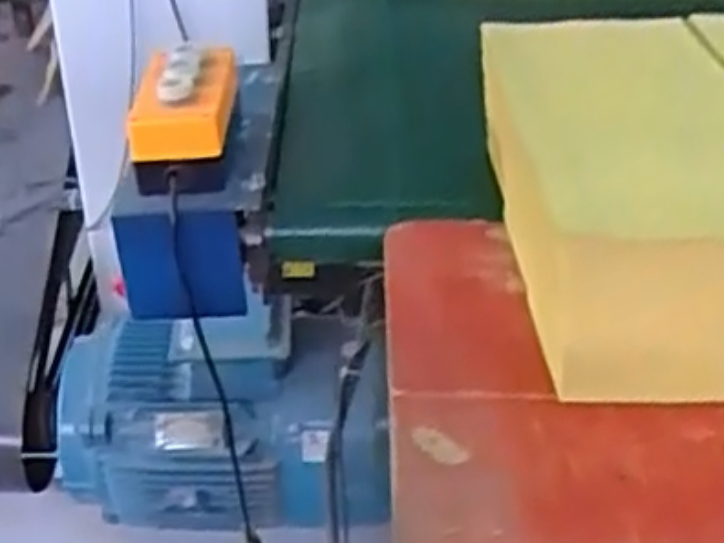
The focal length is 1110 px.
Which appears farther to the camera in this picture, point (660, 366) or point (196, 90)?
point (196, 90)

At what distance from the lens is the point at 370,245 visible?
912 millimetres

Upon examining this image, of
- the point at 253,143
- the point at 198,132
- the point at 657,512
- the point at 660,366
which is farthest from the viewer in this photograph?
the point at 253,143

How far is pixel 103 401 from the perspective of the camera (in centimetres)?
145.1

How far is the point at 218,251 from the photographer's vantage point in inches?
34.34

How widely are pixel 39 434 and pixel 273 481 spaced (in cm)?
34.5

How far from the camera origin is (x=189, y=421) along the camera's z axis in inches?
56.56

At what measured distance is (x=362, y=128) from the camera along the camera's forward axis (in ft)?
3.49

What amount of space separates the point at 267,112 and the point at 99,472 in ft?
2.08

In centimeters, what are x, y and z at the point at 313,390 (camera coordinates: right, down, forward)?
(-6.3, 15.0, 139.6)

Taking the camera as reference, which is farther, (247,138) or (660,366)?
(247,138)

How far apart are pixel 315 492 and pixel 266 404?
138mm

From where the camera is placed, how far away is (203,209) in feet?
2.88

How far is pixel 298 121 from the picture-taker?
1.09 meters

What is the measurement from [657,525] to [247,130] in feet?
1.69

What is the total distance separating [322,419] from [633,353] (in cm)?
76.9

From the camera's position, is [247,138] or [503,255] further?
[247,138]

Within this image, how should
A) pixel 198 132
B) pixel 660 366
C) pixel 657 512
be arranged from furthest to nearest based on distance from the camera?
pixel 198 132, pixel 660 366, pixel 657 512

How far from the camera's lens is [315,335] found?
143.3 centimetres

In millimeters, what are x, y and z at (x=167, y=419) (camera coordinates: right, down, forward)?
(-258, 195, 1442)

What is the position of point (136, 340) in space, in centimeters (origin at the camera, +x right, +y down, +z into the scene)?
(-29.9, 9.2, 144.1)

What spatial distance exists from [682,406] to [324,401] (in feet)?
2.44

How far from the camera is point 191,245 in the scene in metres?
0.87
